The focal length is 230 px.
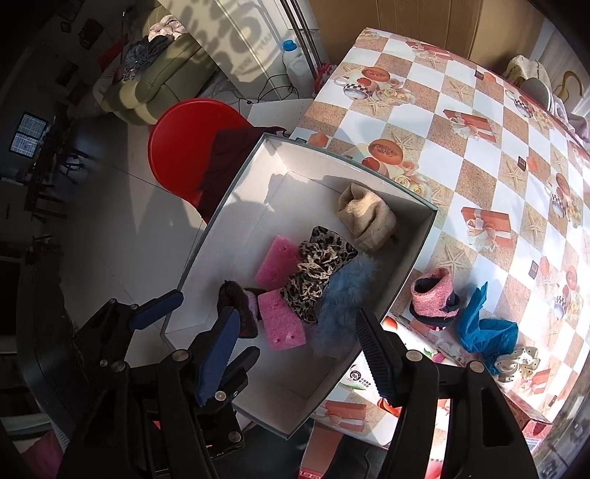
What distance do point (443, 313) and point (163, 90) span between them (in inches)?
51.05

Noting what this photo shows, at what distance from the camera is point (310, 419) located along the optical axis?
42.4 centimetres

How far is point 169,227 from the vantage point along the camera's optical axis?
1105mm

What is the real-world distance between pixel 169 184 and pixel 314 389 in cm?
63.5

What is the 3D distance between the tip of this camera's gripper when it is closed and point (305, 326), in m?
0.146

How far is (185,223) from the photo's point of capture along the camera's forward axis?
1.069 meters

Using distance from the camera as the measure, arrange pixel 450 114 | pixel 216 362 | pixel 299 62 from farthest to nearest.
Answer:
1. pixel 299 62
2. pixel 450 114
3. pixel 216 362

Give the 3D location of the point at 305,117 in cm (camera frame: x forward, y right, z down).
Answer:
(32.6, 1.3, -21.9)

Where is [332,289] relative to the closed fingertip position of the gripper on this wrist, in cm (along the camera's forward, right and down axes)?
(12.3, 3.8, 0.6)

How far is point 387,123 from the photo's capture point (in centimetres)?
28.9

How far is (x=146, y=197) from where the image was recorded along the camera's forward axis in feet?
3.948

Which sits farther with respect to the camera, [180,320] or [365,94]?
[365,94]

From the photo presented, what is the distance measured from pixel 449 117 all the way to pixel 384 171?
0.548 ft

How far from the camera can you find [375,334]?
0.293 feet

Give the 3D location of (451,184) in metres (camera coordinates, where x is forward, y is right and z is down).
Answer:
(0.257, 0.216, -0.094)

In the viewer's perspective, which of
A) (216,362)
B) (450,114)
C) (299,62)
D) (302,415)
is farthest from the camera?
(299,62)

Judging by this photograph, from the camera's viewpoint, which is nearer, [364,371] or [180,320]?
[364,371]

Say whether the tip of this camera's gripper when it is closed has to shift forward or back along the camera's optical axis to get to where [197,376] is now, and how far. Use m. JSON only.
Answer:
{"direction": "back", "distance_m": 0.060}

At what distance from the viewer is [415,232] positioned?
239 millimetres

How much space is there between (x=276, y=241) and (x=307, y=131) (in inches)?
7.25

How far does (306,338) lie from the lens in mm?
261

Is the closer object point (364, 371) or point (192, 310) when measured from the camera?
point (364, 371)

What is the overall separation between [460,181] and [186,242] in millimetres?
1130

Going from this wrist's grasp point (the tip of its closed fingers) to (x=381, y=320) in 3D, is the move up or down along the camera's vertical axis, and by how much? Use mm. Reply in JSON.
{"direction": "down", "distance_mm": 22}

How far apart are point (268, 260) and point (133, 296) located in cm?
137.5

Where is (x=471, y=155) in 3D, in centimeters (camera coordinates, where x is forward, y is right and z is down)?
(24.7, 26.5, -14.6)

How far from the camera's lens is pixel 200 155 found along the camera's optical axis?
59.8 centimetres
